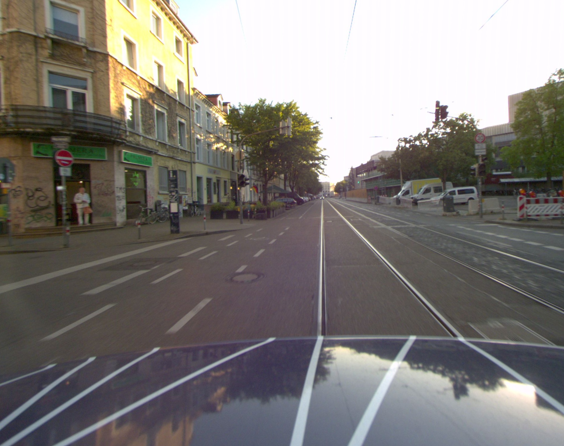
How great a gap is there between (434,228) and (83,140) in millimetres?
16560

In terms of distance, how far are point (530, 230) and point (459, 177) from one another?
122 ft

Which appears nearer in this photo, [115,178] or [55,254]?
[55,254]

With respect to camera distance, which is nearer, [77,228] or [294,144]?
[77,228]

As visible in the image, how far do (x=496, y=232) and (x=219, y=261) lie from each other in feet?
34.1

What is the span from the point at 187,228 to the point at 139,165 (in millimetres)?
4746

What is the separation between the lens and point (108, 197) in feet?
48.8

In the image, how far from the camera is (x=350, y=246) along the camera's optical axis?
8484mm

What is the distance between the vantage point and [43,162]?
1355 cm

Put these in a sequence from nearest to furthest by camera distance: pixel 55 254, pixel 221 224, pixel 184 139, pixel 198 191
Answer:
pixel 55 254, pixel 221 224, pixel 184 139, pixel 198 191

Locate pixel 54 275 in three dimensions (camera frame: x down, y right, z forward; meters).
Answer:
(1.17, -5.27, 7.51)

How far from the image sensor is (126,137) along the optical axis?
15.8m

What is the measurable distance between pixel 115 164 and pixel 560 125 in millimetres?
44176

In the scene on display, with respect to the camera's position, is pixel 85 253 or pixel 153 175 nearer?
pixel 85 253

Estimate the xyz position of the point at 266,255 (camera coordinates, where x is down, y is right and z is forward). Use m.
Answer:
(0.88, -0.33, 7.86)

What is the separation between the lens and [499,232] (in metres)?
9.73

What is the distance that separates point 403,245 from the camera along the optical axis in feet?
26.8

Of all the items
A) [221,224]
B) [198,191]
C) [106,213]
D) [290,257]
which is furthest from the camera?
[198,191]

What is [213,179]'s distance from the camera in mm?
27547

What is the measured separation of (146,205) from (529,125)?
4248cm

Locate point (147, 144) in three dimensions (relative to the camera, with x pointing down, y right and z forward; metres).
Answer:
(-4.83, -7.91, 17.60)

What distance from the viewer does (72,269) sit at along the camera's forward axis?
7.94 m

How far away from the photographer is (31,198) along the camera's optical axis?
531 inches
